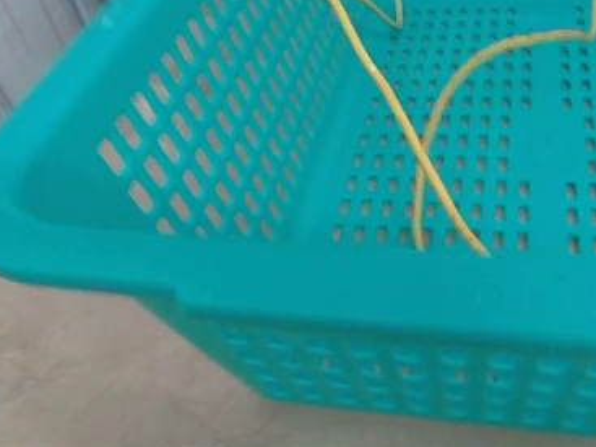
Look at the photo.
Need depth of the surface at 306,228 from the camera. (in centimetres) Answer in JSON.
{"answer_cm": 25}
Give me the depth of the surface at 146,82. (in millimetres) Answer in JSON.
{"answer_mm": 182}
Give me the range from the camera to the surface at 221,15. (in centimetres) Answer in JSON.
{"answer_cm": 22}
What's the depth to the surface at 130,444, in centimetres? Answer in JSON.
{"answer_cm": 21}
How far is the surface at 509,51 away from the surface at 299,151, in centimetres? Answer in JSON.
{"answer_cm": 14}
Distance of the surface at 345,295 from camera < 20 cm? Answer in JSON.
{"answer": true}
